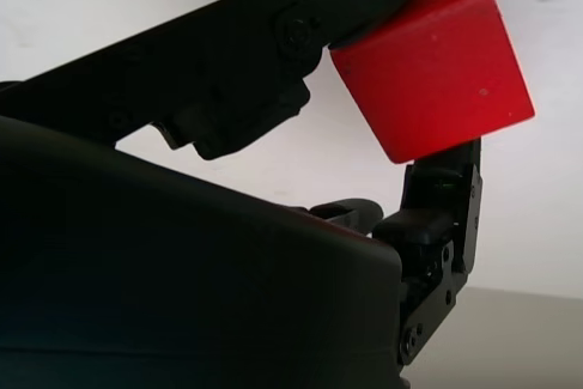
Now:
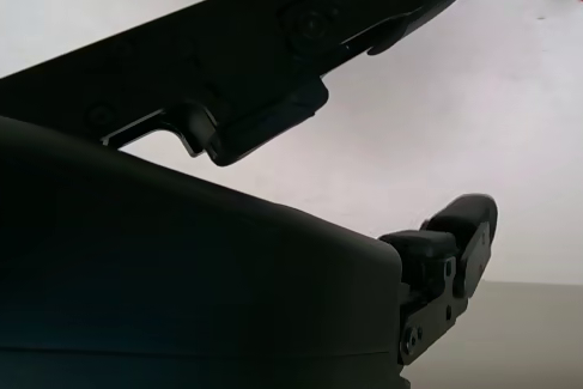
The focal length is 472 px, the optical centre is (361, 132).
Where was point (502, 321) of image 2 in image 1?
[491, 326]
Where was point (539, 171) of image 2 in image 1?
[534, 181]
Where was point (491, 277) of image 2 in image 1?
[483, 283]
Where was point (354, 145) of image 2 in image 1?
[324, 143]
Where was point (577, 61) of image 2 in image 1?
out of view
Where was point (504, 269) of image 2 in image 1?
[494, 277]
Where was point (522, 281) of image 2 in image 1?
[513, 289]
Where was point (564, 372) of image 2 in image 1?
[553, 383]
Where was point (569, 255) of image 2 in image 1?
[565, 267]
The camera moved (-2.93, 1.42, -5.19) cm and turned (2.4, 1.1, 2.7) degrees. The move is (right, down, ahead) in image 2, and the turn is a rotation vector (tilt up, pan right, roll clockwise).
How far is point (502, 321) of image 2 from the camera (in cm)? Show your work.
Same point in image 1: (491, 326)
Lens distortion: small
Corrected for the turn = (491, 326) rotated by (-2.4, -1.1, -2.7) degrees = (493, 342)
Parallax in y = 342 - 321 = 21 px
Pixels from centre = 342 - 132 = 210 px
Depth = (focal length × move down - pixels from centre × move ahead) / parallax = (472 × 1.42 - 210 × (-5.19)) / 21 = (670.24 - (-1089.9)) / 21 = 1760.14 / 21 = 83.8 cm
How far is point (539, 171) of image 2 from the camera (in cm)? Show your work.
Same point in image 1: (534, 181)
Lens distortion: small
Corrected for the turn = (534, 181) rotated by (-2.4, -1.1, -2.7) degrees = (527, 193)
Parallax in y = 193 - 171 = 22 px
Pixels from centre = 193 - 132 = 61 px
Depth = (focal length × move down - pixels from centre × move ahead) / parallax = (472 × 1.42 - 61 × (-5.19)) / 22 = (670.24 - (-316.59)) / 22 = 986.83 / 22 = 44.9 cm
